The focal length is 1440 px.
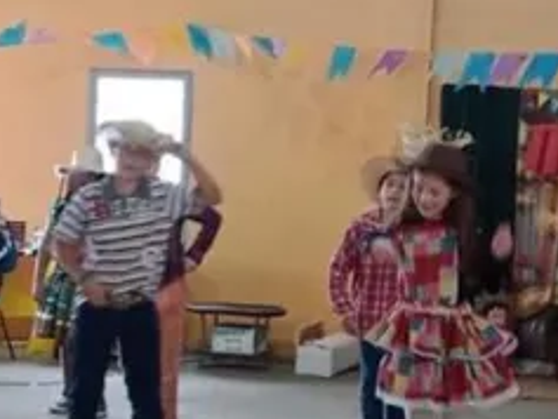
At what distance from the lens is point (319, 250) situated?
9.25 metres

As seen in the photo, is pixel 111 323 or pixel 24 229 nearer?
pixel 111 323

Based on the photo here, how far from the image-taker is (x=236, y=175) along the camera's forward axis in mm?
9329

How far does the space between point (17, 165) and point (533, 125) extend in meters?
3.34

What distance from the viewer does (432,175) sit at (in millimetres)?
4120

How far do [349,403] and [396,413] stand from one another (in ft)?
6.46

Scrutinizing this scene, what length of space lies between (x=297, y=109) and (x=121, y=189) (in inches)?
188

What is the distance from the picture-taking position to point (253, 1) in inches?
364

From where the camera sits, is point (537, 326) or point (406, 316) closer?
point (406, 316)

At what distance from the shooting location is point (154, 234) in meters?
4.52

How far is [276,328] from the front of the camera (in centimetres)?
926

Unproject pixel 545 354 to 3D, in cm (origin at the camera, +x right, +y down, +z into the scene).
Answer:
(162, 88, 868)

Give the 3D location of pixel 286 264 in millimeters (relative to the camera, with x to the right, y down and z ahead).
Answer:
(48, 355, 9278)

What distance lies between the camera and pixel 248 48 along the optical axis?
30.1ft

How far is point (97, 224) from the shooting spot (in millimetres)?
4491

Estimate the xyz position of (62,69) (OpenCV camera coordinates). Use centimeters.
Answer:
(-138, -89, 953)

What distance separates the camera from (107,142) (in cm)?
462

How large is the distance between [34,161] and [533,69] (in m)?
3.27

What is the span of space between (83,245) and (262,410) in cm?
260

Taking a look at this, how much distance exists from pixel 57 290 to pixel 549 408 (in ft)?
8.31
